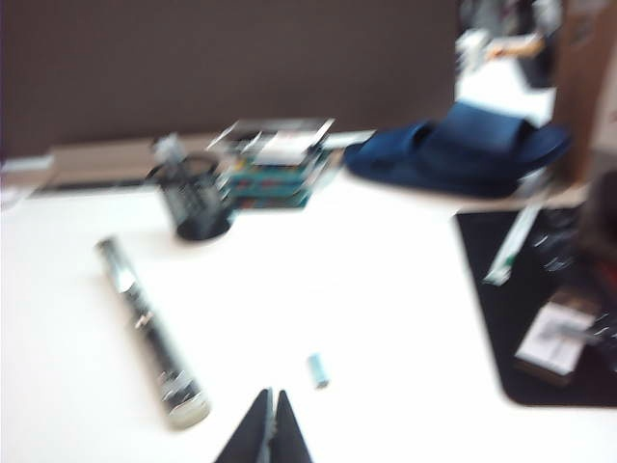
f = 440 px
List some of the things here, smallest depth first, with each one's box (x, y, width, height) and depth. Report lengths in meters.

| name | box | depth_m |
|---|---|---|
| cylindrical tube | [97, 238, 113, 189] | 0.369 |
| small light blue object | [308, 353, 22, 36] | 0.381 |
| black mat | [457, 212, 160, 195] | 0.416 |
| cardboard box | [553, 0, 64, 182] | 0.532 |
| blue slipper | [344, 103, 226, 94] | 0.561 |
| black mesh pen holder | [147, 155, 85, 86] | 0.582 |

